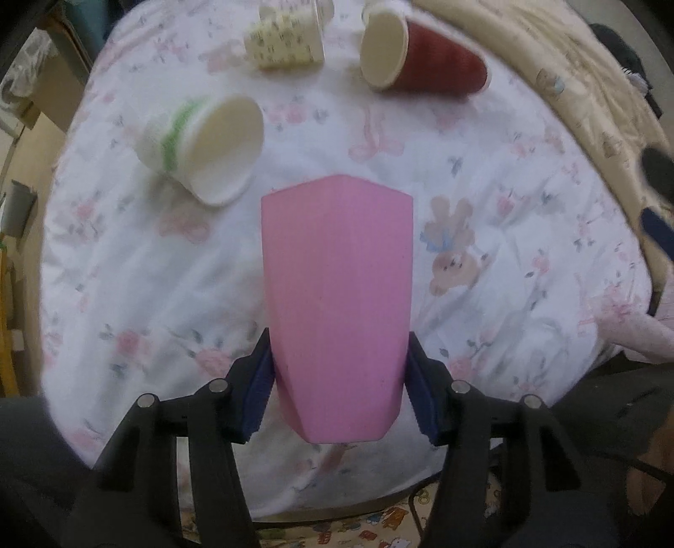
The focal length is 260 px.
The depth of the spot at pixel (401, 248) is 3 in.
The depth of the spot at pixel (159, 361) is 5 in.
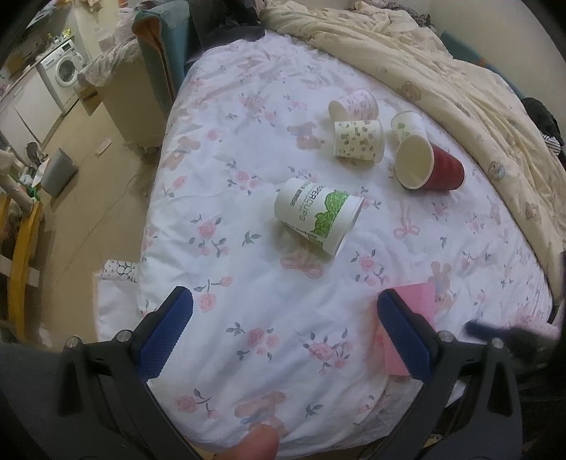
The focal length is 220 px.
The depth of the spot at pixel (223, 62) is 16 in.
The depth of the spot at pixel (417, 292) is 7 in.
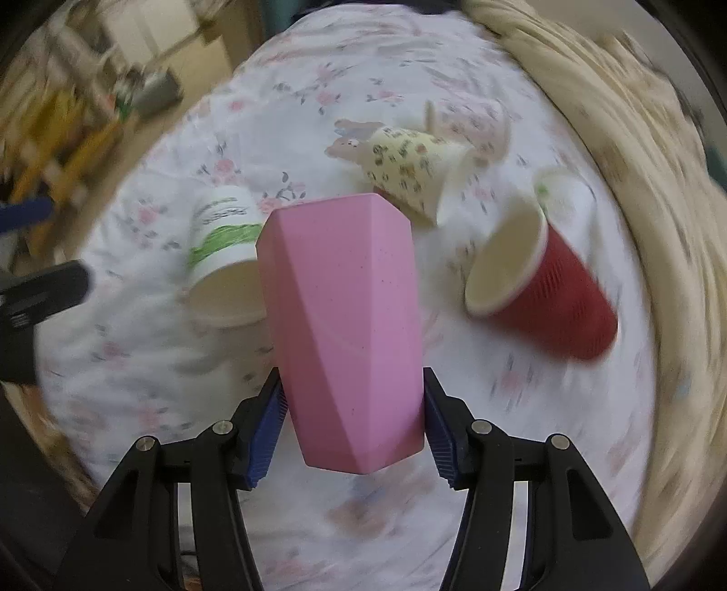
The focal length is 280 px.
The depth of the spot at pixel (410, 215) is 9 in.
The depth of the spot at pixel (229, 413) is 7 in.
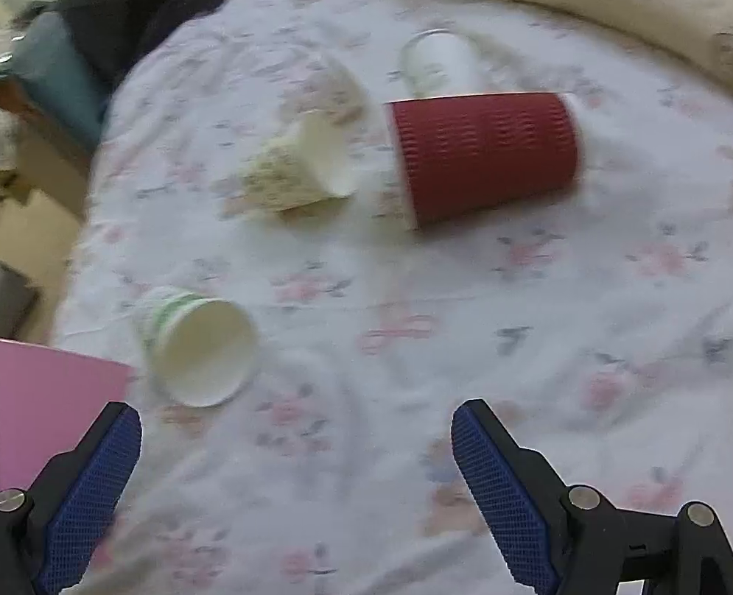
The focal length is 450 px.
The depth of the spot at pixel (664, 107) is 10 in.
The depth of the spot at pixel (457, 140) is 10 in.
